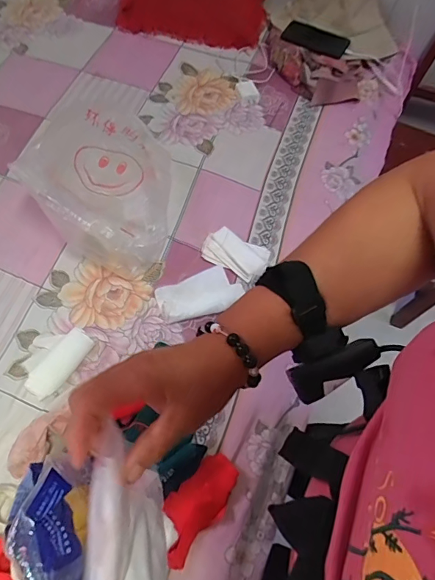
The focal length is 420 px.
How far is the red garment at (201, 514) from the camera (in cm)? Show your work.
Endpoints: (237, 469), (167, 560)
True size ~ 17.0 cm
Size in the image = sqrt((237 - 167)**2 + (560 - 469)**2) = 115 px
Depth = focal length * true size / size in the image = 420 * 17.0 / 115 = 62.1 cm
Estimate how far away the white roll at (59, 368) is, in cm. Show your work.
Endpoints: (85, 333), (32, 394)
True size ~ 14.3 cm
Size in the image = sqrt((85 - 32)**2 + (394 - 333)**2) = 81 px
Depth = focal length * true size / size in the image = 420 * 14.3 / 81 = 74.1 cm
